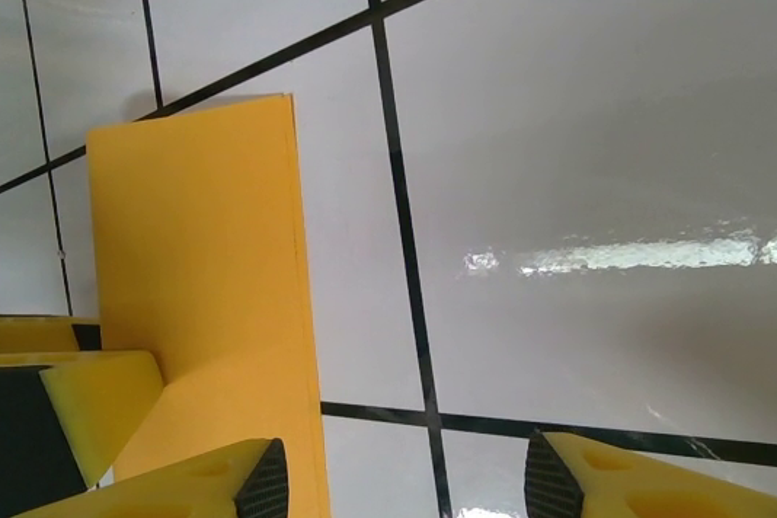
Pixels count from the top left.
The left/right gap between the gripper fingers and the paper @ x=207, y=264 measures 6.2 centimeters left.
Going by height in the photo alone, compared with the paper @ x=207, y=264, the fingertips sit lower.
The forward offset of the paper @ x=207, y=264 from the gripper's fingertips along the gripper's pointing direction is 9.5 centimeters.
